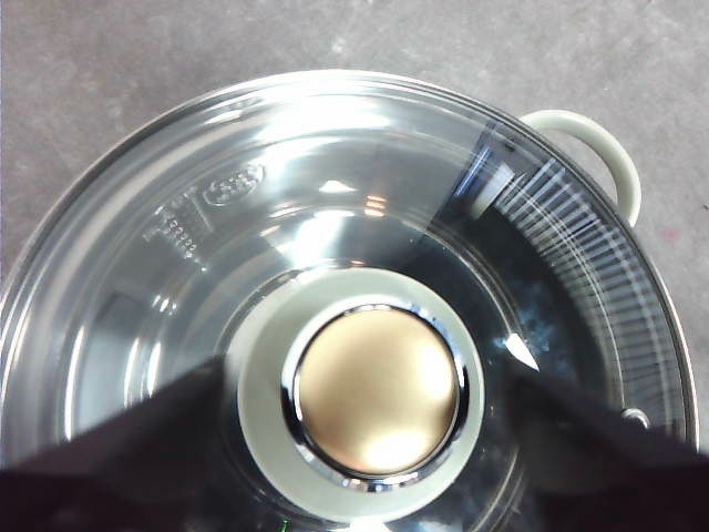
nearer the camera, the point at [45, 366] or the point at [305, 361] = point at [305, 361]
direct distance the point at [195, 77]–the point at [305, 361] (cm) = 28
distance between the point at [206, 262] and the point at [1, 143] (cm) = 22
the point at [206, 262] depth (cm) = 20
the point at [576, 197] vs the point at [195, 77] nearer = point at [576, 197]
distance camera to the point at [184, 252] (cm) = 20
